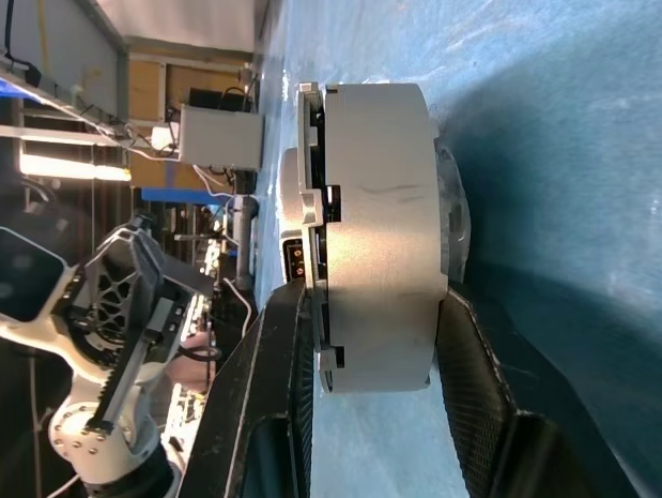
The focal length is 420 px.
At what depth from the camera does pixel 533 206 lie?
3.94 inches

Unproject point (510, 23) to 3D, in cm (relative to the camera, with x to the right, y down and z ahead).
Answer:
(4.6, -5.8, 10.9)

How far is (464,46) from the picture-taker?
0.130 m

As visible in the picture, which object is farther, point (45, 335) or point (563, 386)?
point (45, 335)

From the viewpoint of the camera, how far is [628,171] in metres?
0.077

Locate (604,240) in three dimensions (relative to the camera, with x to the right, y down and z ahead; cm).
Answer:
(5.3, -0.2, 8.1)

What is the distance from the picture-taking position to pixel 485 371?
0.217 ft

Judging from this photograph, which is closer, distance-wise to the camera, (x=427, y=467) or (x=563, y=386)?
(x=563, y=386)

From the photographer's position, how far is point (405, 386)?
9.8cm

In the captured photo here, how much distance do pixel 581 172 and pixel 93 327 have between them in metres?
0.235

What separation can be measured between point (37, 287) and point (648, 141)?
0.245 meters

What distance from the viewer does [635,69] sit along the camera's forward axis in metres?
0.076

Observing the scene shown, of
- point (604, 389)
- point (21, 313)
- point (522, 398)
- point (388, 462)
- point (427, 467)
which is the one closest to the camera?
point (522, 398)

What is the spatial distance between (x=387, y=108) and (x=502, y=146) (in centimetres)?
3.6

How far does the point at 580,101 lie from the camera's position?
3.43 inches

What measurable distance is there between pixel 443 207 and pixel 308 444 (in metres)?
0.057

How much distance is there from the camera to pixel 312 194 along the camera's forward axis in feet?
0.293

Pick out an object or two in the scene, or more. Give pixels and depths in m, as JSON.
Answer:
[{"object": "lid", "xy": [310, 153], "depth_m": 0.096}, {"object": "housing", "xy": [384, 206], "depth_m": 0.086}]
